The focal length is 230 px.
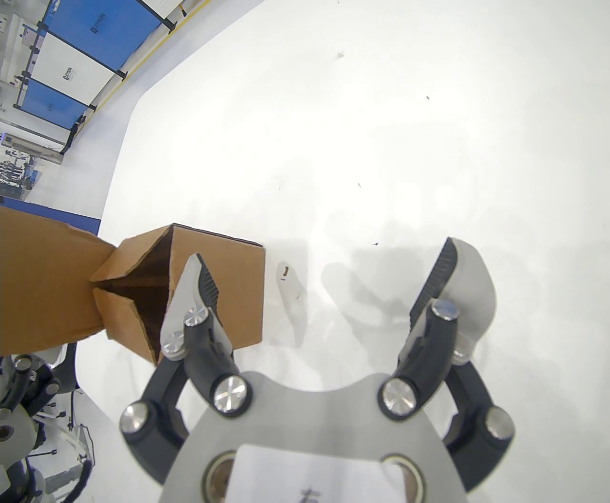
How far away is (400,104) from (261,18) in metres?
0.270

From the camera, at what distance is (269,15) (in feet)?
0.946

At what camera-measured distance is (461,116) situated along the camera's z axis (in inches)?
5.81

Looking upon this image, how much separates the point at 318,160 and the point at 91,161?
431.8 cm

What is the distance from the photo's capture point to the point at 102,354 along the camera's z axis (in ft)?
1.047

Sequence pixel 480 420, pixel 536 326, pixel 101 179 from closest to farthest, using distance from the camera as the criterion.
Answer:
pixel 480 420 < pixel 536 326 < pixel 101 179

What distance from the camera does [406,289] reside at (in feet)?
0.463

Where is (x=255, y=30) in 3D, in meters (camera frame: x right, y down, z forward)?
(-0.079, -0.286, 0.298)

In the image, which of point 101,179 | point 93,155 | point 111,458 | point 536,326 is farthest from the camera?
point 93,155

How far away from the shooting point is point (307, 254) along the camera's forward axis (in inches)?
7.15

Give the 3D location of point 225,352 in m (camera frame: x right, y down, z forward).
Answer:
(-0.030, 0.039, 0.079)

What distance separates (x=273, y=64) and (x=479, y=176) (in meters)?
0.253

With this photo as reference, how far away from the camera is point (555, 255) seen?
0.110 metres

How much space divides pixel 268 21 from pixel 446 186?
1.059 feet

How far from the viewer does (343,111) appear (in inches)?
7.71

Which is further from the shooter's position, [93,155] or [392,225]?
[93,155]

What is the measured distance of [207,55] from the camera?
0.358 metres

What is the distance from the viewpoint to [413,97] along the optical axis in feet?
0.549

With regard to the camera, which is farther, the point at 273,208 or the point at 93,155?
the point at 93,155

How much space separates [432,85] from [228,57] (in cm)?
30.0

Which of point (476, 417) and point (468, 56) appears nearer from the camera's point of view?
point (476, 417)

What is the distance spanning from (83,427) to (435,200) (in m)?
2.996

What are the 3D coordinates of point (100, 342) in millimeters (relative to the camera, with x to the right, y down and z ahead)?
(-330, 156, 331)
